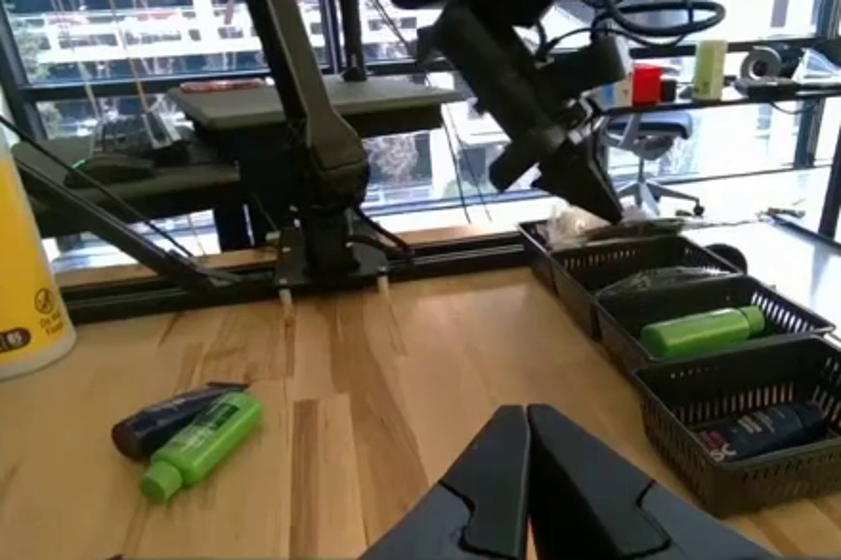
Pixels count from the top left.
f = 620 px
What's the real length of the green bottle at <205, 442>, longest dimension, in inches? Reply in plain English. Measured along its longest side, the green bottle at <205, 442> is about 3.8 in.
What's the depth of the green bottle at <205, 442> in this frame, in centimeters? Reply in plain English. The camera is separated from the green bottle at <205, 442> by 41.7 cm.
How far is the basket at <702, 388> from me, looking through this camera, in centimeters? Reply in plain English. The basket at <702, 388> is at a depth of 44.0 cm.
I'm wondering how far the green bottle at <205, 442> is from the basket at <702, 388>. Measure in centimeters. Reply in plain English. Measured point to point, the basket at <702, 388> and the green bottle at <205, 442> are 34.6 cm apart.
